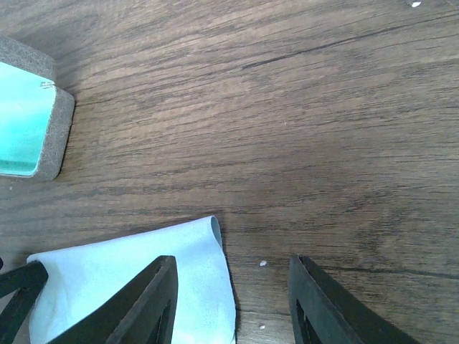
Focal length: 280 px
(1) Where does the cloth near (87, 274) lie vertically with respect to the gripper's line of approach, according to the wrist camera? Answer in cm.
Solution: down: 5.2
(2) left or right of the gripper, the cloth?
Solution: left
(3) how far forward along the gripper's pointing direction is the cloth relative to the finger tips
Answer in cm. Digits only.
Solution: 5.0
